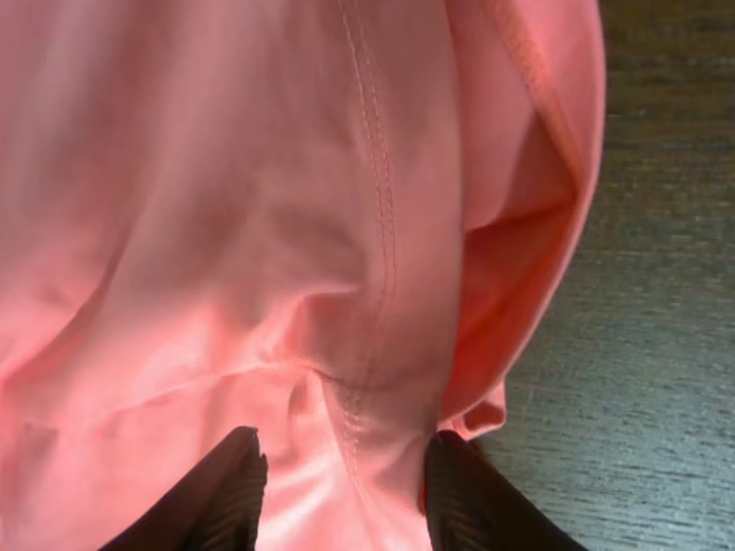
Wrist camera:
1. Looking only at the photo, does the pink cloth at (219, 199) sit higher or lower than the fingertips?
higher
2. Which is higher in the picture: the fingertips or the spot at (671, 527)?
the fingertips
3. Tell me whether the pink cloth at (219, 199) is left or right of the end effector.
left
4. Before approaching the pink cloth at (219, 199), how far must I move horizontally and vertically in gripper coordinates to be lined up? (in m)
left 0.028 m, up 0.037 m
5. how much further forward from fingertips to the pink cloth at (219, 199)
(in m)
around 0.040 m
